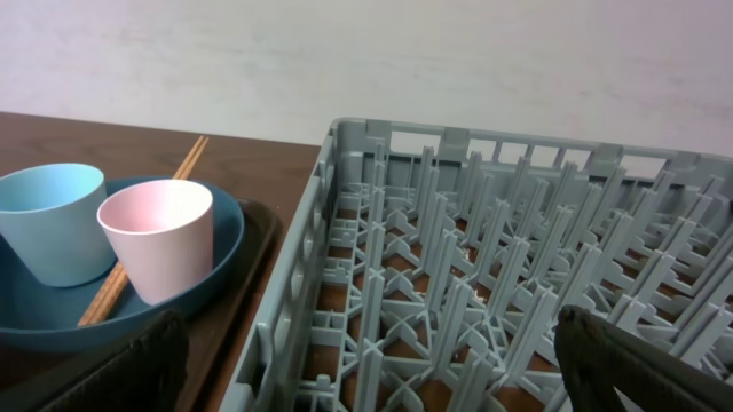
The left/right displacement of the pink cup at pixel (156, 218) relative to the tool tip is 17 centimetres to the left.
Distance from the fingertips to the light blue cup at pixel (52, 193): 34 centimetres.
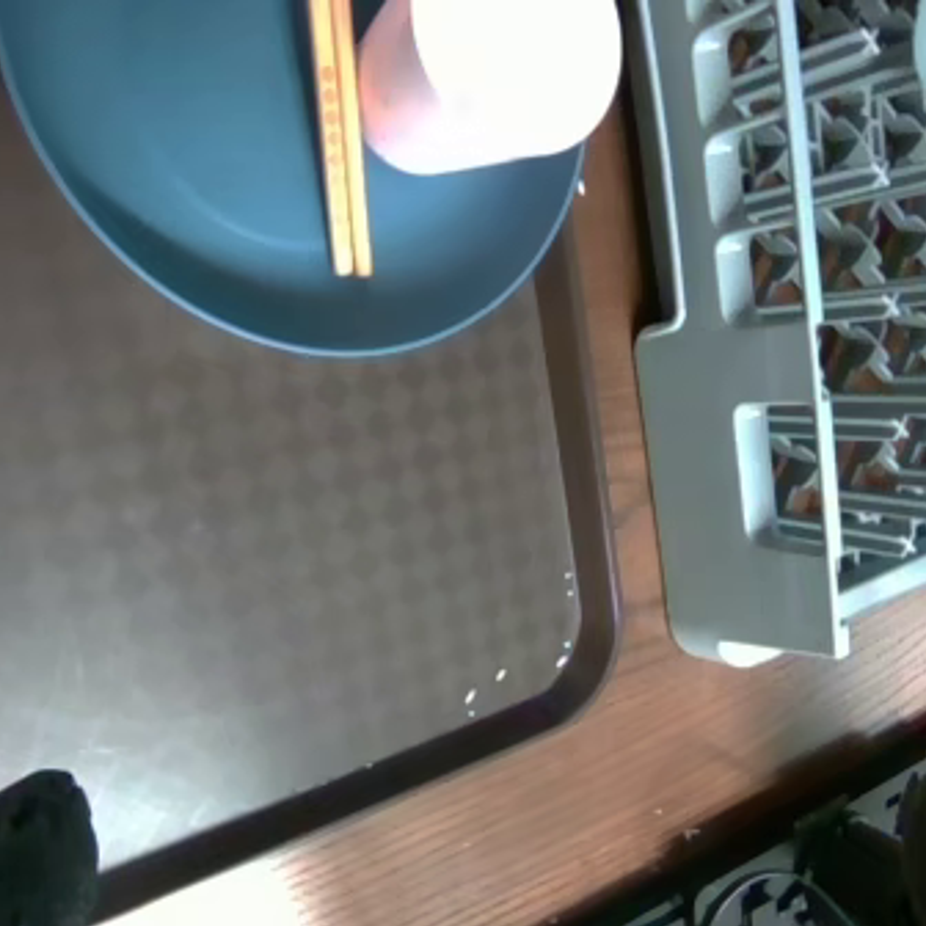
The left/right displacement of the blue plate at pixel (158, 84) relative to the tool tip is 11 centimetres to the left.
